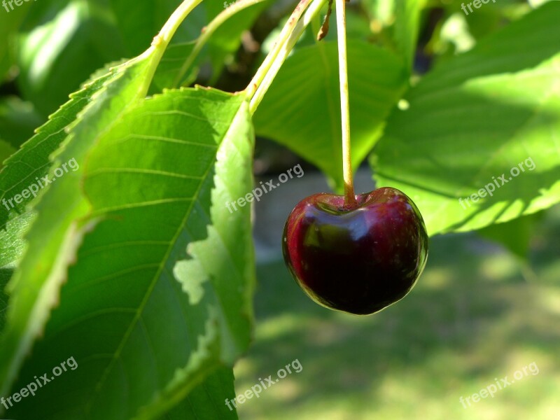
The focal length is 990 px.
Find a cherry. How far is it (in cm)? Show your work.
Location: (356, 249)
Edge pixels: (283, 252), (426, 246)
Size in the image = sqrt((426 - 283)^2 + (252 - 246)^2) = 143 px
True size: about 2.3 cm
Distance = focal length * true size / size in the image = 990 * 2.3 / 143 = 15.9 cm
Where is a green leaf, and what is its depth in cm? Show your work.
Location: (320, 102)
Edge pixels: (262, 136), (401, 63)
Size in the image = sqrt((401 - 262)^2 + (136 - 63)^2) = 157 px
True size: about 3.6 cm
Distance = focal length * true size / size in the image = 990 * 3.6 / 157 = 22.7 cm
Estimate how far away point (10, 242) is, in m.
0.163
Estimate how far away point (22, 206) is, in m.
0.165
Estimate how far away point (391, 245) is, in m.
0.155
